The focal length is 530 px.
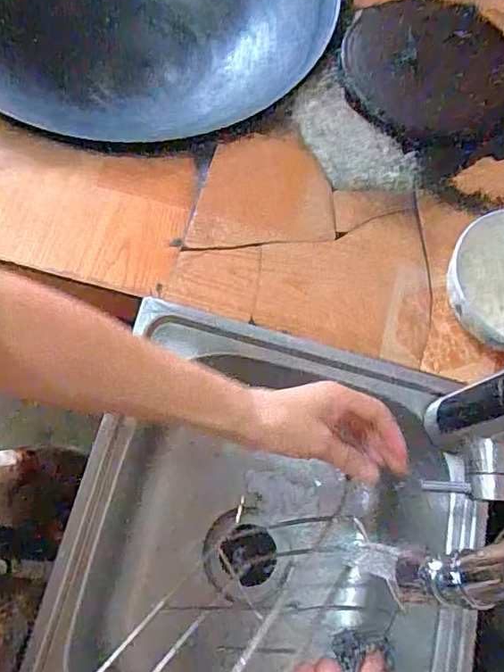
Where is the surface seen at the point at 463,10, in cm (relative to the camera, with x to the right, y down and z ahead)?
(27.2, -42.1, 73.2)

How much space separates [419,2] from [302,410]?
60.7cm

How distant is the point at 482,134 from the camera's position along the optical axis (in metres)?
0.668

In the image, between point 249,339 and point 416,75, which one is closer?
point 249,339

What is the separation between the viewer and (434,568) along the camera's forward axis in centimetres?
25.2

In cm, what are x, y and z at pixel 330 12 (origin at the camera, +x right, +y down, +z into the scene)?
(10.3, -43.1, 74.3)

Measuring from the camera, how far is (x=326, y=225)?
0.621 meters

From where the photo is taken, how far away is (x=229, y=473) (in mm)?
673

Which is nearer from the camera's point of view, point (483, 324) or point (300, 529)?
point (483, 324)

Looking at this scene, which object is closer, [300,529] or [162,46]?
[300,529]

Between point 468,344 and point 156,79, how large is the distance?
0.658 m

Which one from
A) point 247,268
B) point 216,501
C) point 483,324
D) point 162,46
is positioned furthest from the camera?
point 162,46

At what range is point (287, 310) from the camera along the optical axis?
0.585 metres

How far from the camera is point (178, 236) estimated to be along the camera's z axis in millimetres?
605

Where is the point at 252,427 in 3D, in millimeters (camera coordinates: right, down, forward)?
(-1, 69, 400)

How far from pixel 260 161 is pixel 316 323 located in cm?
21.0

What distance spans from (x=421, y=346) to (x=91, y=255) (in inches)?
14.76

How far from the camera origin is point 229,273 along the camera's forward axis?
0.596 meters

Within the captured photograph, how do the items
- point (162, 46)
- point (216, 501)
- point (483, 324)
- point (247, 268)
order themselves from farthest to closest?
point (162, 46), point (216, 501), point (247, 268), point (483, 324)

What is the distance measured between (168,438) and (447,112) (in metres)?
0.523

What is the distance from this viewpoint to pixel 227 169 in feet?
2.086

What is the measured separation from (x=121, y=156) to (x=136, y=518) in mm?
432

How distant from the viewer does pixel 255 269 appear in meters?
0.600
